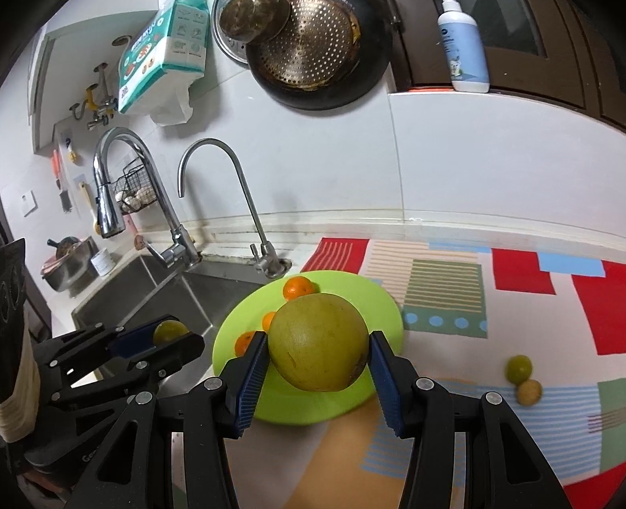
i need the depth for the small green fruit at (518, 368)
Use cm. Approximately 14.7 cm.
i need the depth for the patterned mat at (514, 298)
Use cm. Approximately 23.7 cm.
i need the depth for the large yellow-green fruit at (317, 342)
Use cm. Approximately 9.5 cm.
i need the depth for the spot at (357, 348)
Use cm. Approximately 9.8 cm.
